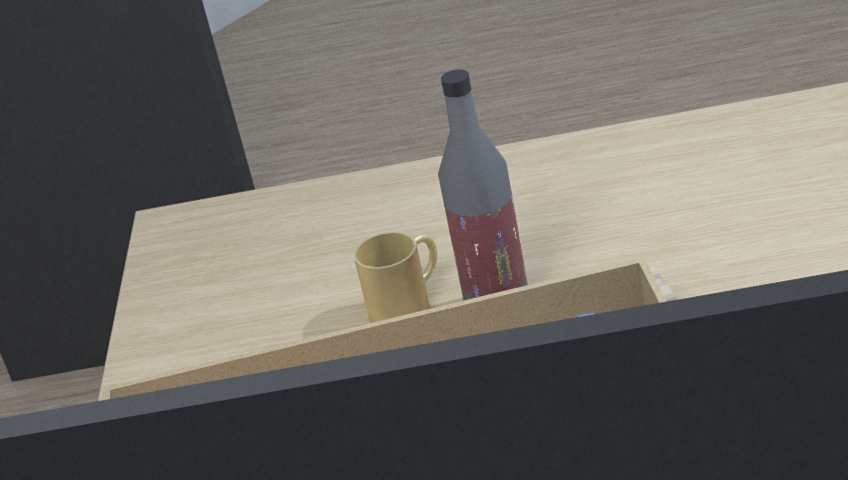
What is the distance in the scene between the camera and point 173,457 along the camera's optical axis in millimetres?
910

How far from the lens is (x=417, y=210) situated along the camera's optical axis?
78.52 inches

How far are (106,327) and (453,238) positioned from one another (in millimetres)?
1414

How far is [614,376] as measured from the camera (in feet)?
2.934

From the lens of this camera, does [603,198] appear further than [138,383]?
Yes

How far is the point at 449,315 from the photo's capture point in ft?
5.493

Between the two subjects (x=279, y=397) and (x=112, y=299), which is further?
(x=112, y=299)

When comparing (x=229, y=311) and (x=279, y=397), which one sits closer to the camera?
(x=279, y=397)

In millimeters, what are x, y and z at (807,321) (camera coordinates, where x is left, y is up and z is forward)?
(-218, -46, 880)

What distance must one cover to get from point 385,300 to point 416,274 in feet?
0.151

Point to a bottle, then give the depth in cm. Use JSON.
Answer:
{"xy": [477, 199], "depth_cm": 166.1}

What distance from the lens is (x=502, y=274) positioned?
1718mm

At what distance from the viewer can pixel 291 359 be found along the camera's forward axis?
5.486 feet

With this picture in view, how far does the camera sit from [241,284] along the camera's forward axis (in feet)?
6.311

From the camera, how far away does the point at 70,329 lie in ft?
9.712

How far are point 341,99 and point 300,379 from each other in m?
2.913

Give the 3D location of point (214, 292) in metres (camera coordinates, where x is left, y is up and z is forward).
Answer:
(0.260, -0.065, 1.920)

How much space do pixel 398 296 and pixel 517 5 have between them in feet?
7.846
